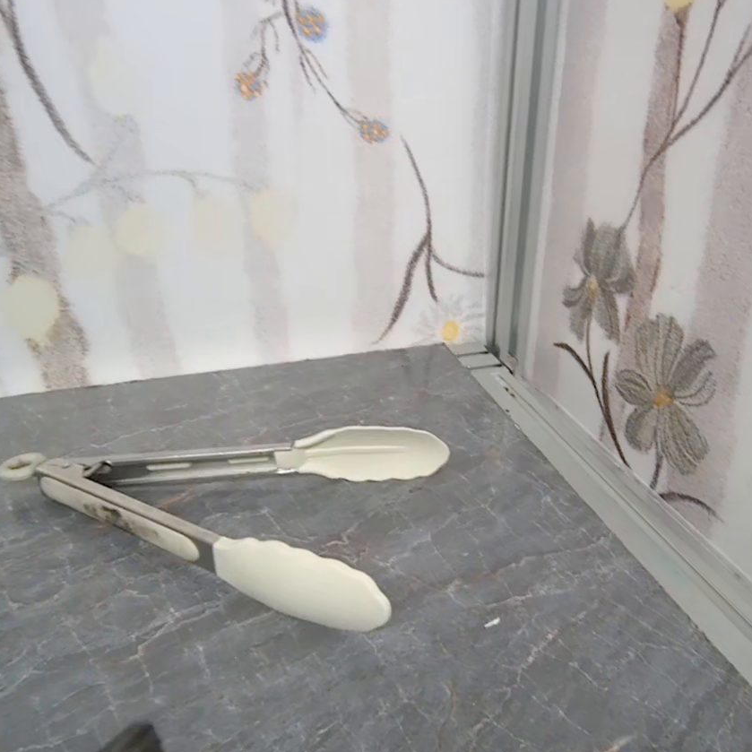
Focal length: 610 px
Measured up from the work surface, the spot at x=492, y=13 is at 25.0 cm.
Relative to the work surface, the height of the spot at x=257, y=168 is 13.7 cm.
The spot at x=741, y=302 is 10.7 cm above the work surface.
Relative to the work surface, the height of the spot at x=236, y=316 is 2.6 cm.
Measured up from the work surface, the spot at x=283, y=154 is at 14.7 cm.
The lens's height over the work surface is 21.6 cm.
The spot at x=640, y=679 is 0.0 cm above the work surface.
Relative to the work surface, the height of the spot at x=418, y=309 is 1.7 cm.
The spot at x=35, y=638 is 0.0 cm above the work surface.
